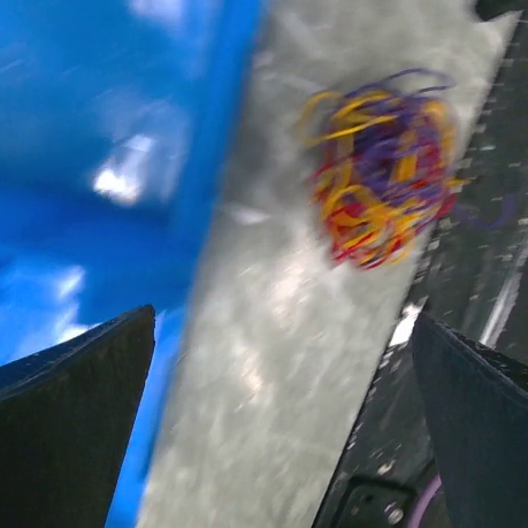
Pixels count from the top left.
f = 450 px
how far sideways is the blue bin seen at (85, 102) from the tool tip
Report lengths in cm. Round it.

left by 11

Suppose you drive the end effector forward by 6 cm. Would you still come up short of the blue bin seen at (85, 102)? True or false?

True.

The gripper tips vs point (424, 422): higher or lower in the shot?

Higher.

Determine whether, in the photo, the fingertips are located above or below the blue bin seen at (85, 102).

Below.

